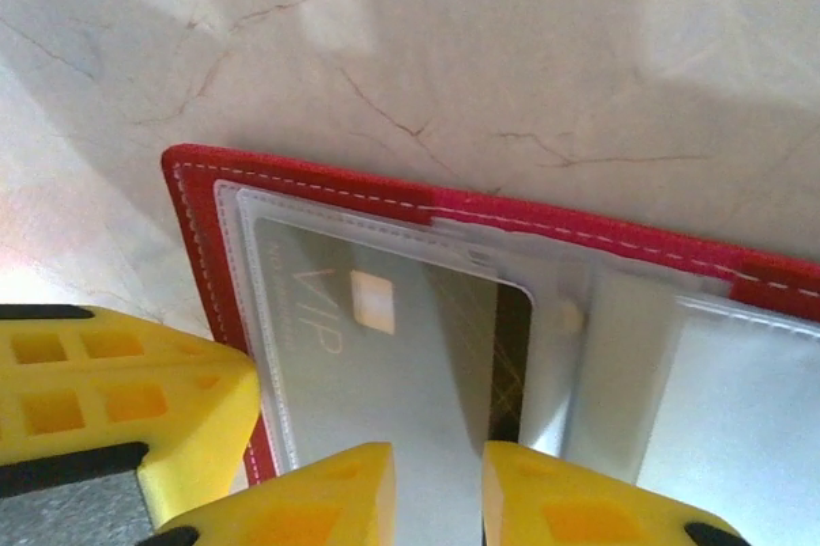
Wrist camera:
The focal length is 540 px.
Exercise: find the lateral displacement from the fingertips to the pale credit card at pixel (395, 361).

Left: 0.3 inches.

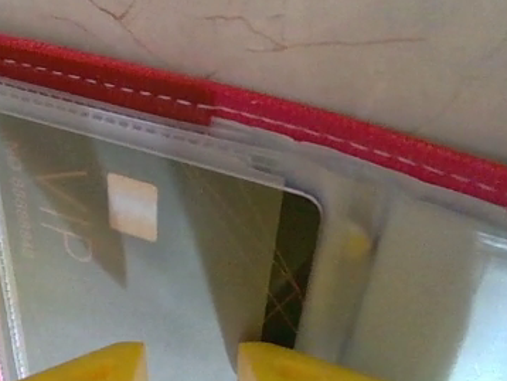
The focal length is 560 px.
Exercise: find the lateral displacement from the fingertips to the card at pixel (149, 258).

Left: 0.3 inches.

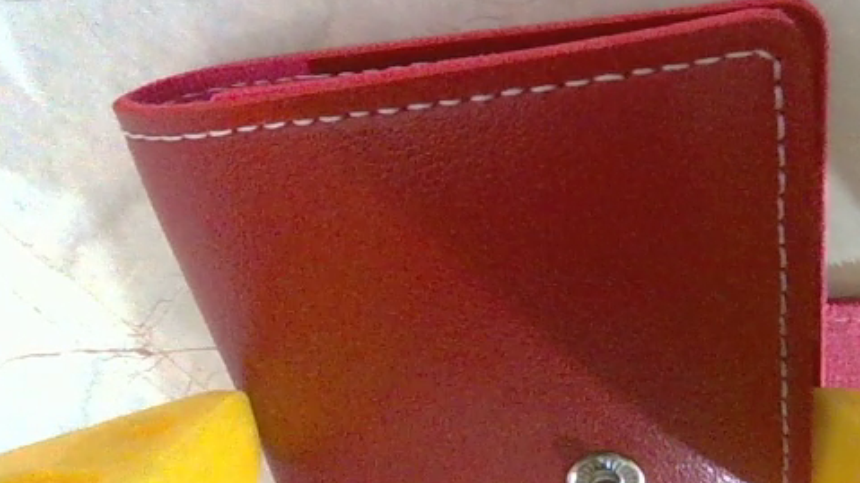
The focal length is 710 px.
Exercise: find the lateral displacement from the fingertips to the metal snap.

Right: 0.4 inches.

